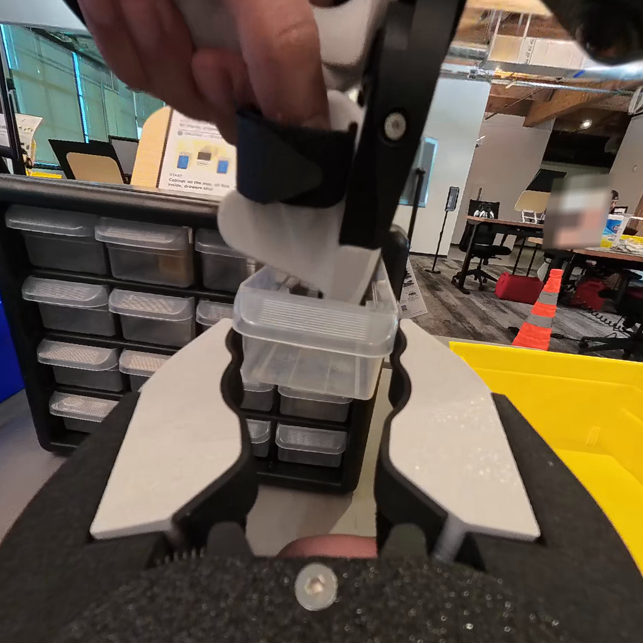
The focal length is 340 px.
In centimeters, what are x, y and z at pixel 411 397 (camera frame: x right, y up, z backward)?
(2.3, -2.0, -8.8)

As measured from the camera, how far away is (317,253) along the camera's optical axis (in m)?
0.130

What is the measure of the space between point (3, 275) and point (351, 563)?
28.5 cm

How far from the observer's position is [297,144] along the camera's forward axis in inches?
4.11

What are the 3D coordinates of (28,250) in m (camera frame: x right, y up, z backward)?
(-0.198, 0.046, -0.236)

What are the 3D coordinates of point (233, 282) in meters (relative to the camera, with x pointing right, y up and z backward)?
(-0.060, 0.025, -0.234)

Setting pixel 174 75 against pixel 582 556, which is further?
pixel 174 75

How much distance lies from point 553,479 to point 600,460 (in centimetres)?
40.4

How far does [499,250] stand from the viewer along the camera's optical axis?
176.83 inches

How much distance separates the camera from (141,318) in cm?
24.6

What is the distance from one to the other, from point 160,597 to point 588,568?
0.066 meters

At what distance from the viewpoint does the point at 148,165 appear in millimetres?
475

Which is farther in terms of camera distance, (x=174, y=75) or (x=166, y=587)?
(x=174, y=75)

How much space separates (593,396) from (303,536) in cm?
34.0

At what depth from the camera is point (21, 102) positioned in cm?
509.0

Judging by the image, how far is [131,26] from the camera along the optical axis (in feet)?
0.381

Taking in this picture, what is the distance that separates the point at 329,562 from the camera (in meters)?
0.050

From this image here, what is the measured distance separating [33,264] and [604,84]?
7447 millimetres

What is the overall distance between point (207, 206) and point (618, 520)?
407mm

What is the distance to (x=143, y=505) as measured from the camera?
0.198 feet
